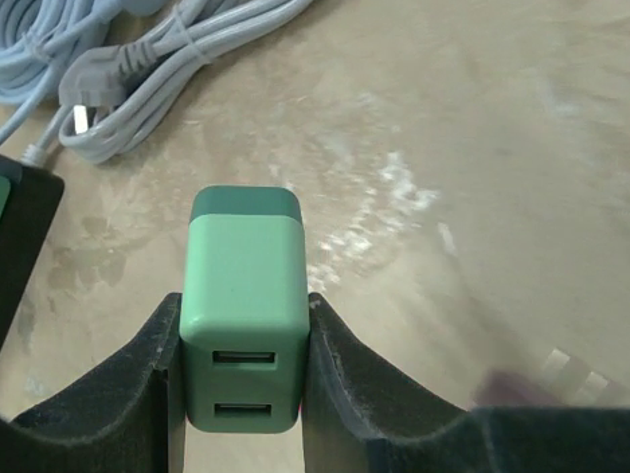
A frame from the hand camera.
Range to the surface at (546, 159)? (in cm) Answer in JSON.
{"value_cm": 23.1}

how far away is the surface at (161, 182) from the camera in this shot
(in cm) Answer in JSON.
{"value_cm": 30.6}

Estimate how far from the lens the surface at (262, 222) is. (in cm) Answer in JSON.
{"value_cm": 13.2}

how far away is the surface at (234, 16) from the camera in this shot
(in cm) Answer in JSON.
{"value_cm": 28.1}

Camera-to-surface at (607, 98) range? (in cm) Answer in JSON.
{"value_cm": 22.6}

